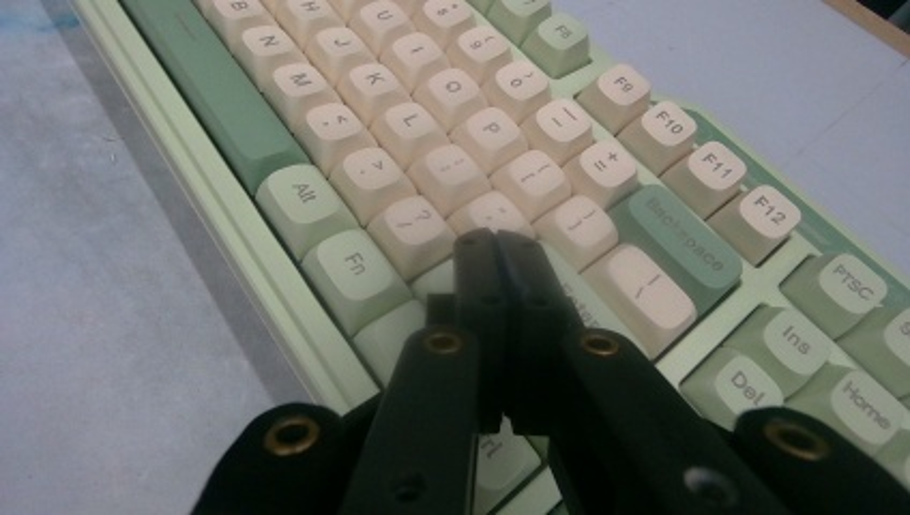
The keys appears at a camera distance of 13 centimetres.
